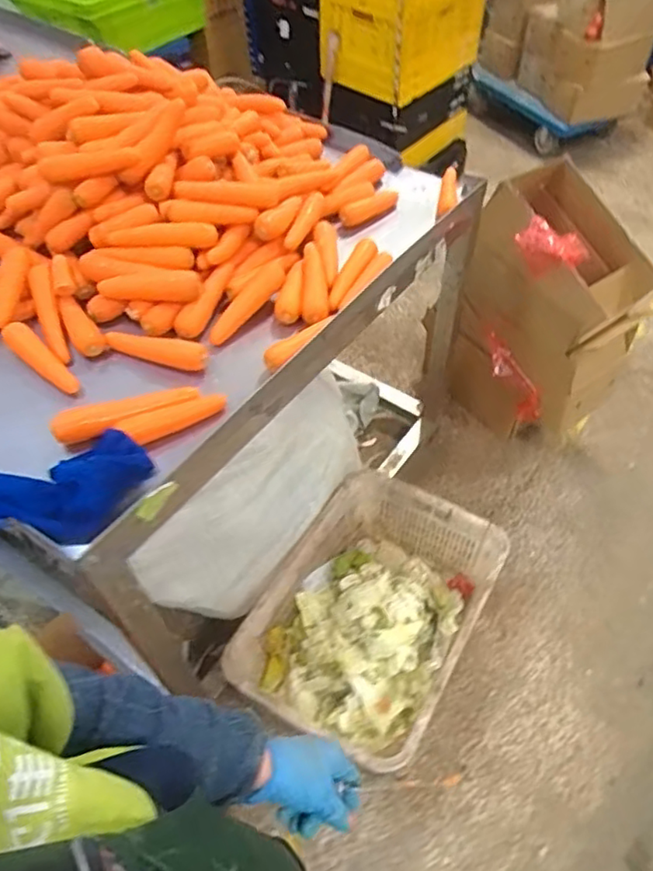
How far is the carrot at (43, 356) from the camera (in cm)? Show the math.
Endpoints: (6, 325), (78, 394)
Real size ≈ 15.8 cm
Size in the image = √((78 - 6)² + (394 - 325)²) = 100 px
Focal length ≈ 610 px
Distance = focal length · real size / size in the image = 610 · 15.8 / 100 = 96.4 cm
